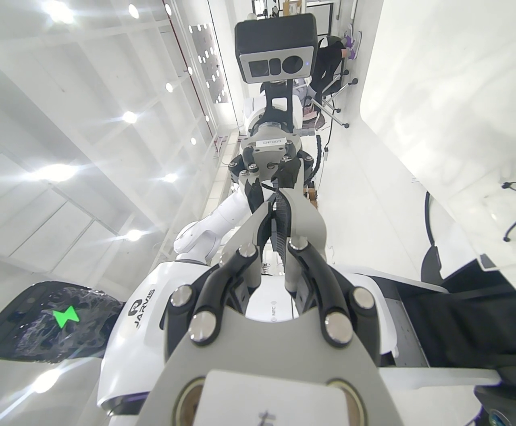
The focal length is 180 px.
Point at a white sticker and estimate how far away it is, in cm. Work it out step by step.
Pixel: (269, 142)
Edge pixels: (256, 144), (286, 140)
Size in pixels = sqrt((286 - 256)^2 + (144 - 140)^2) = 30 px
True size: about 3.4 cm
Depth = focal length * true size / size in pixels = 180 * 3.4 / 30 = 20.4 cm
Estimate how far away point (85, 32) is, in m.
3.250
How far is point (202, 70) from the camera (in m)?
5.809
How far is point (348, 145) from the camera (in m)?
2.498
